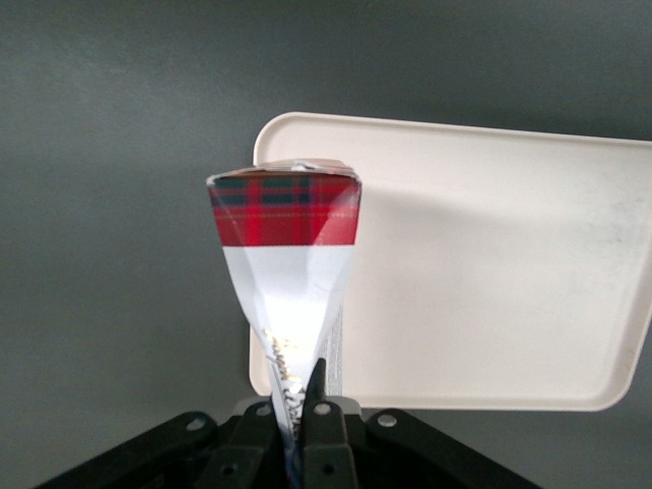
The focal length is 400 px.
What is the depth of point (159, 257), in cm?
34.1
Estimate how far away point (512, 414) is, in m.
0.403
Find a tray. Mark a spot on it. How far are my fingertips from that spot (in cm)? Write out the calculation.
Where the fingertips would meet: at (299, 376), depth ≈ 16.3 cm
Tray: at (499, 294), depth ≈ 36.6 cm
Forward = object depth - fingertip depth = 36.6 - 16.3 = 20.3 cm
Right of the fingertips ≈ 17.1 cm
Down from the fingertips ≈ -1.0 cm
Total distance = sqrt(forward^2 + right^2 + down^2) = sqrt(20.3^2 + 17.1^2 + (-1.0)^2) = 26.6 cm
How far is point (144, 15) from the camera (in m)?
0.292
